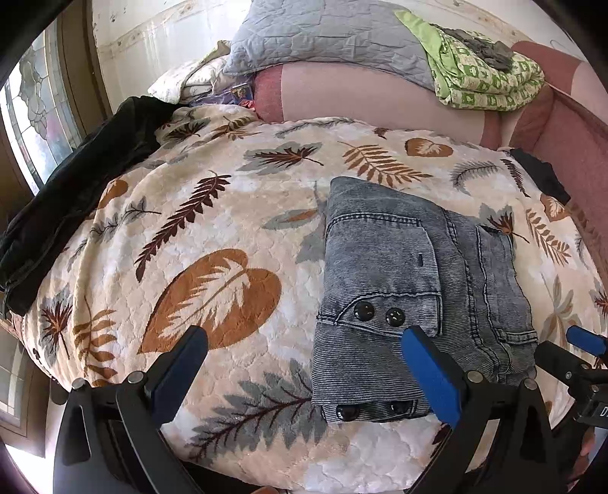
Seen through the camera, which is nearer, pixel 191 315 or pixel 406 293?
pixel 406 293

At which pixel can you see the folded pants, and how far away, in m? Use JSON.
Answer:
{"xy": [410, 296], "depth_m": 0.159}

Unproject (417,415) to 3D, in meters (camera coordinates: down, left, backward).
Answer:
(0.103, -0.076, -0.116)

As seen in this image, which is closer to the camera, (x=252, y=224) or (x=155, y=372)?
(x=155, y=372)

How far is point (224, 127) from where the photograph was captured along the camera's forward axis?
48.5 cm

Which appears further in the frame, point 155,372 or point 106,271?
point 106,271

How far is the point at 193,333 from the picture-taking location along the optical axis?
9.6 cm

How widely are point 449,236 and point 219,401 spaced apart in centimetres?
25.8

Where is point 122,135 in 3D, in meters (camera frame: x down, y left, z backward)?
(-0.304, 0.437, -0.376)

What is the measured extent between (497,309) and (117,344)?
1.247 feet

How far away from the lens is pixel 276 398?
158 millimetres

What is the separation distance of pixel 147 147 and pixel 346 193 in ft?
1.795

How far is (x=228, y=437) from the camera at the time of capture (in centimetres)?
14.0

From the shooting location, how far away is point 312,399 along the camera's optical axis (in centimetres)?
13.3

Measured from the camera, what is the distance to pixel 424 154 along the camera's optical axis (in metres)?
0.406

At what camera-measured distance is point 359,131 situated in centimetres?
46.8

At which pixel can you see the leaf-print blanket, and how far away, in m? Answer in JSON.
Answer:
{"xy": [213, 243], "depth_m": 0.263}

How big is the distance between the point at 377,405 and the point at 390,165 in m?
0.377

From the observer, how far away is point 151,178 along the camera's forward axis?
1.056 ft
